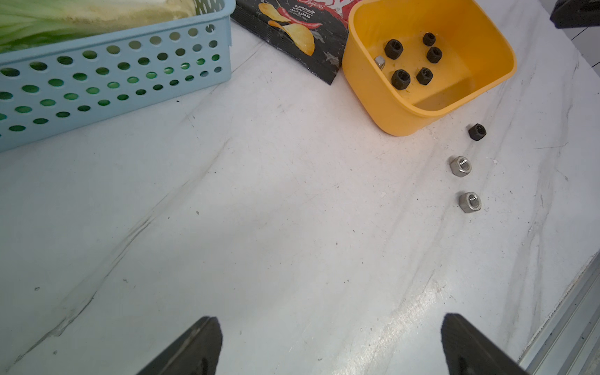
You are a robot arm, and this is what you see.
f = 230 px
> Tell me the distance between the chip bag at (x=297, y=24) and the point at (x=231, y=201). Round it. Answer in a sentence.
Measured point to point, the chip bag at (x=297, y=24) and the point at (x=231, y=201) are 9 in apart.
> Report the depth value at the counter at (x=268, y=234). Round it. Answer in a sentence.
In this image, the depth of the counter at (x=268, y=234) is roughly 9 in.
> I want to know how far the chip bag at (x=297, y=24) is from the camera. Round it. Answer in a sentence.
The distance from the camera to the chip bag at (x=297, y=24) comes out to 12 in.
> The point at (x=231, y=201) — depth? Round it. Answer in a sentence.
The depth of the point at (x=231, y=201) is 10 in.
> which of the point at (x=158, y=128) and the point at (x=537, y=141) does the camera see from farther away
Answer in a sentence.
Comparing the point at (x=537, y=141) and the point at (x=158, y=128), the more distant object is the point at (x=537, y=141).
> How far from the camera would you say the point at (x=462, y=223) is? Round it. Answer in a sentence.
Seen from the camera, the point at (x=462, y=223) lies at a depth of 11 in.
> Camera-to-point at (x=328, y=65) range? Round it. Answer in a sentence.
The range from the camera to the point at (x=328, y=65) is 12 in.
> What depth does the camera see the point at (x=240, y=159) at? Round it. Answer in a sentence.
The scene depth at the point at (x=240, y=159) is 10 in.
